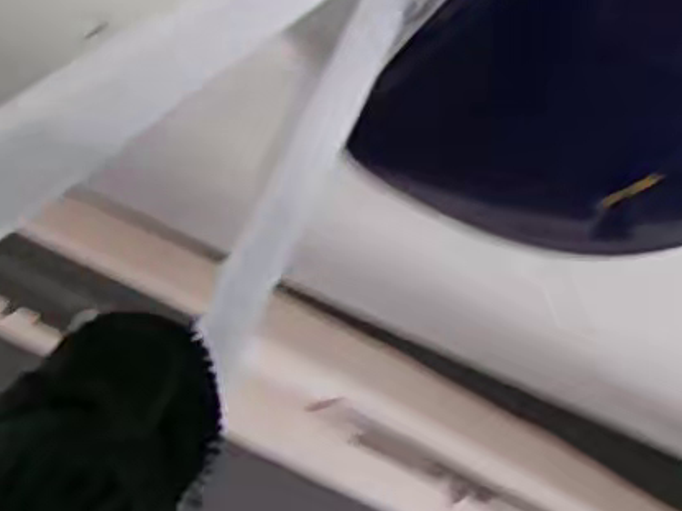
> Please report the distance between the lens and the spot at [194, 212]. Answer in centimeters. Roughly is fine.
52 cm.
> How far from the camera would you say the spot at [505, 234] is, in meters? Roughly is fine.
0.37 m.
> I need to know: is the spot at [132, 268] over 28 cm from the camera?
Yes.
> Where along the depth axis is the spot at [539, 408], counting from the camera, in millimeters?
603 mm.
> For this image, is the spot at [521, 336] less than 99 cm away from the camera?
Yes.
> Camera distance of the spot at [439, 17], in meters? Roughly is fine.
0.27 m.
